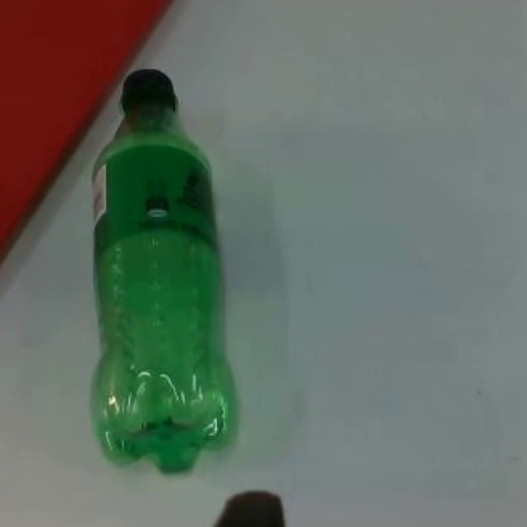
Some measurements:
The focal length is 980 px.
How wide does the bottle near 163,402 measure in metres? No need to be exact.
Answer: 0.06
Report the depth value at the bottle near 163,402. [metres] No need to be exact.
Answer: 0.42
